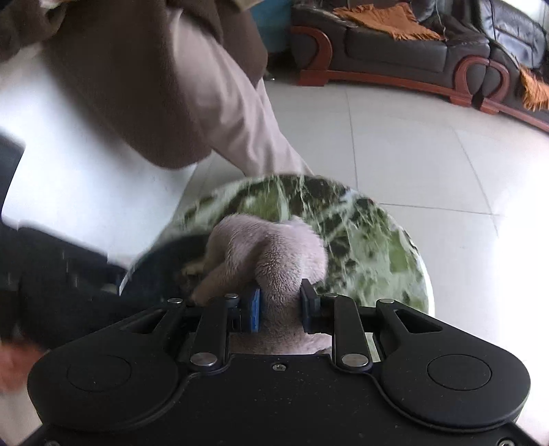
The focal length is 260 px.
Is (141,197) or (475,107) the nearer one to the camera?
(141,197)

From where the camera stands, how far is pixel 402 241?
22.5cm

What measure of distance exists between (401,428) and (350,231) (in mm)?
213

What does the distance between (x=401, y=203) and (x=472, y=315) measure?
450mm

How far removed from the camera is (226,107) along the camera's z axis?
467mm

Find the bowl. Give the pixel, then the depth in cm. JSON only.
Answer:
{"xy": [161, 261], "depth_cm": 17.4}

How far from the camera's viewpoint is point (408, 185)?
0.854 m

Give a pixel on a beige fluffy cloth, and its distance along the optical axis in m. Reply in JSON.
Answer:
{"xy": [271, 250], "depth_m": 0.133}

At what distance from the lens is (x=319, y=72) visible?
1231 mm

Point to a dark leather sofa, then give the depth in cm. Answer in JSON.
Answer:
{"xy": [394, 45], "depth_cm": 98.0}

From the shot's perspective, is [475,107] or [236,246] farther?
[475,107]

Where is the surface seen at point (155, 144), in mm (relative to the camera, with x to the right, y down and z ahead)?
(-264, -178, 484)

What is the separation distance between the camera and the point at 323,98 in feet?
4.002

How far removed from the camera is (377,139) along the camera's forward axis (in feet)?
3.301

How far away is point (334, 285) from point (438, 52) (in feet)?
4.759

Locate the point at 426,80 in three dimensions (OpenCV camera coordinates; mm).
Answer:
(829, -824, 1092)

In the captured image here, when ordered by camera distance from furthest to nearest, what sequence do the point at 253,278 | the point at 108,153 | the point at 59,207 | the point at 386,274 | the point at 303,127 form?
1. the point at 303,127
2. the point at 108,153
3. the point at 59,207
4. the point at 386,274
5. the point at 253,278

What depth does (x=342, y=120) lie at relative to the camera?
3.605ft

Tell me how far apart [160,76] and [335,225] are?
399mm

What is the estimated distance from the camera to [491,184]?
2.664ft
